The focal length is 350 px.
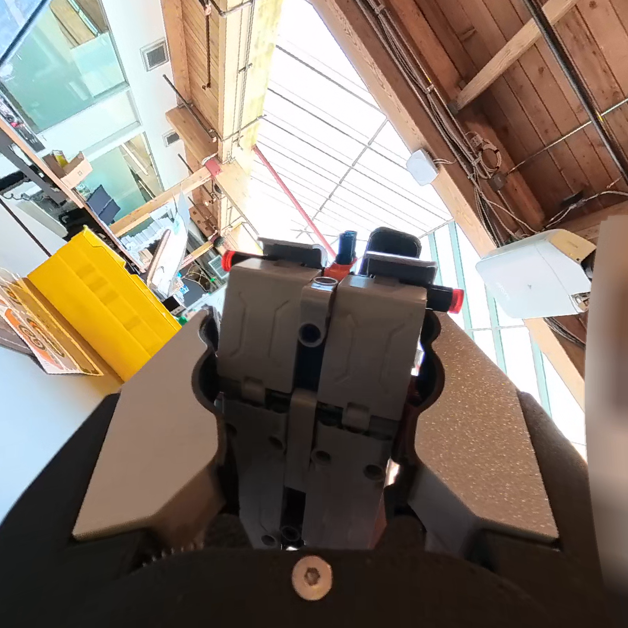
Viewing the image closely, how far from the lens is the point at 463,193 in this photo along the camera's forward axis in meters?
2.647

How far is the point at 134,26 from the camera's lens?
4952 millimetres

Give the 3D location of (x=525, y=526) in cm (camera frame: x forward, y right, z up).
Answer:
(5.6, 3.6, -3.7)

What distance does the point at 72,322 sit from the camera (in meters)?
0.495

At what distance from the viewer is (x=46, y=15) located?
4.302 meters

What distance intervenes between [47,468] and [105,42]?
21.824ft

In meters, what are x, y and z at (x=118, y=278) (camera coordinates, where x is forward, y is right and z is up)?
(0.509, -0.278, 0.046)

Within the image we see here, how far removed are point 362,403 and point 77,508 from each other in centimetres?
6.8

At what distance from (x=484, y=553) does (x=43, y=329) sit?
1.536ft

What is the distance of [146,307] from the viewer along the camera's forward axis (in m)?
0.515

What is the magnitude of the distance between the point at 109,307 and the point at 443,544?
21.42 inches

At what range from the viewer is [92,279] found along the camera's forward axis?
19.78 inches

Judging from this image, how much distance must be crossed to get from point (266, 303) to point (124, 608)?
72 mm

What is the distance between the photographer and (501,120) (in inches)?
104.98

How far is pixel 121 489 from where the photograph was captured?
0.214 feet

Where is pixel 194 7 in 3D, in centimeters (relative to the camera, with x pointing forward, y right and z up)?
(492.0, -156.7, 399.1)

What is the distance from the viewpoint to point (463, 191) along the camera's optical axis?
2.650 meters

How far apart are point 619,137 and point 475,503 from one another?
3004 mm
